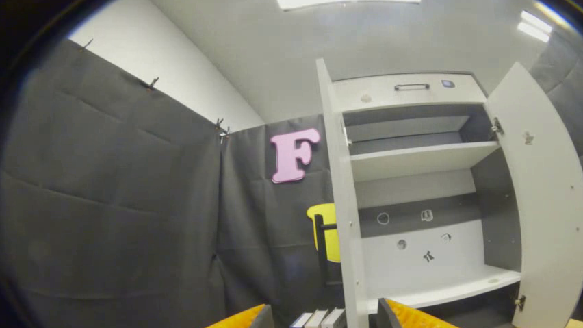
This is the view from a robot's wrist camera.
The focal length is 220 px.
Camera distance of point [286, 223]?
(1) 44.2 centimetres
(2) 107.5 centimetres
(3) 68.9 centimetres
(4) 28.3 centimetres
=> (2) 107.5 centimetres
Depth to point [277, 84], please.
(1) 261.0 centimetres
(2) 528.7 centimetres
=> (1) 261.0 centimetres
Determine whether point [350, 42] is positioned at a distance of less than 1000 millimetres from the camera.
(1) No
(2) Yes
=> (1) No
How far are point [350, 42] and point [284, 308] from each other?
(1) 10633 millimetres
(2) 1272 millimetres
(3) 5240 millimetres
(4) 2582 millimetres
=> (4) 2582 millimetres
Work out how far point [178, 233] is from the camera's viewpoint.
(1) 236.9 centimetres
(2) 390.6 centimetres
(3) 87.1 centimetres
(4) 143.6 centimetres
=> (3) 87.1 centimetres
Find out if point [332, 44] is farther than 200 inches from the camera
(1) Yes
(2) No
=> (2) No
